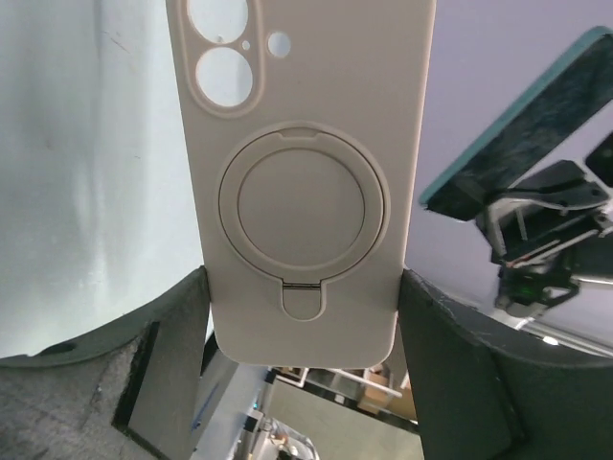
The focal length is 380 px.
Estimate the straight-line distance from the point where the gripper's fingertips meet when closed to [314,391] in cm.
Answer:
506.8

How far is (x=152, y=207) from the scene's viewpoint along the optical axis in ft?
0.573

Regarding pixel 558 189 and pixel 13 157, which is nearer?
pixel 13 157

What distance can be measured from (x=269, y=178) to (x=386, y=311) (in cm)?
6.6

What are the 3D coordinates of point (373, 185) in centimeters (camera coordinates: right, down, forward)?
(2.0, -1.5, 11.7)

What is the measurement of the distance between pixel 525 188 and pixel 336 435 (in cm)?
514.3

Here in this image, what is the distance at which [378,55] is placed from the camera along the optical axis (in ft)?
0.332

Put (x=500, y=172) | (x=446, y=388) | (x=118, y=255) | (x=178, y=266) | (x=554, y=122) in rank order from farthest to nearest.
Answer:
(x=500, y=172) → (x=554, y=122) → (x=178, y=266) → (x=118, y=255) → (x=446, y=388)

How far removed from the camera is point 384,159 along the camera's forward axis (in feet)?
0.373

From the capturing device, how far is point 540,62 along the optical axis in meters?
0.641

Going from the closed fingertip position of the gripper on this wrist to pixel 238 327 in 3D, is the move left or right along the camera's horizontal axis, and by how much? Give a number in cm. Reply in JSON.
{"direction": "left", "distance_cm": 2.6}

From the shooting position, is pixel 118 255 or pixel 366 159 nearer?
pixel 366 159

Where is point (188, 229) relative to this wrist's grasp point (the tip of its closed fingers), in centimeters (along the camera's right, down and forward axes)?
(-7.0, -2.0, 7.1)

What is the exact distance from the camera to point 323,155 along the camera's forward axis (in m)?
0.113

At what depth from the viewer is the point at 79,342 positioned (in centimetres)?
7.9

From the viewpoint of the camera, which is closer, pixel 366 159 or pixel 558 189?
pixel 366 159

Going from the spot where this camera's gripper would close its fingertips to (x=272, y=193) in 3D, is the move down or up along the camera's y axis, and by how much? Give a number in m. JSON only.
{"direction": "up", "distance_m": 0.030}

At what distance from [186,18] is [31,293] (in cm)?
9.8

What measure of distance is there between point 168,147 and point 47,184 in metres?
0.065

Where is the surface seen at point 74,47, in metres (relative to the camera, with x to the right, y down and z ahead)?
(-0.068, -0.053, 0.106)

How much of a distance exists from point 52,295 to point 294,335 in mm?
87

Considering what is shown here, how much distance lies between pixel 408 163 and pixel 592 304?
3.175 ft

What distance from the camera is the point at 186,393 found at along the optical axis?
11.2cm

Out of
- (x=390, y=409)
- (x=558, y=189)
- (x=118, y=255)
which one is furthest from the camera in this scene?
(x=390, y=409)

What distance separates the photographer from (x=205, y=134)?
111 mm

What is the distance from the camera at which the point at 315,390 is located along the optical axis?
4.793 m

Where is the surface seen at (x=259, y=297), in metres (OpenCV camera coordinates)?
(-0.019, 0.024, 0.137)
